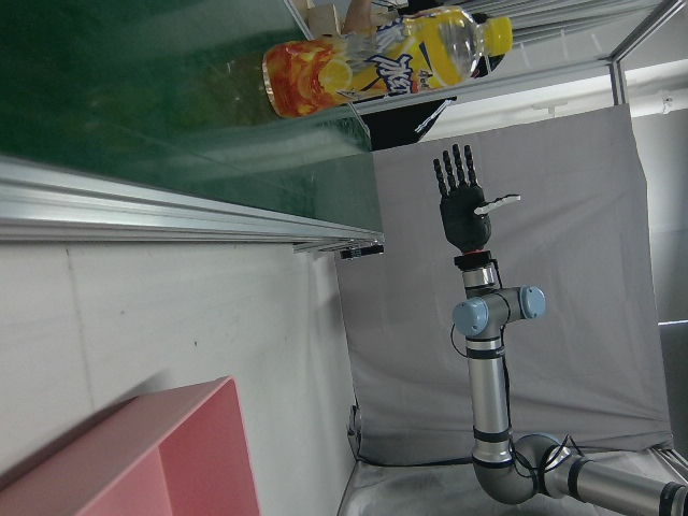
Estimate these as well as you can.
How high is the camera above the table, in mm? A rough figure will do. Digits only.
133
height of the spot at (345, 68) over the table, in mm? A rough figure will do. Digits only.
75
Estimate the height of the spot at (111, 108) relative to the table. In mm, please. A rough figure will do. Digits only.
0
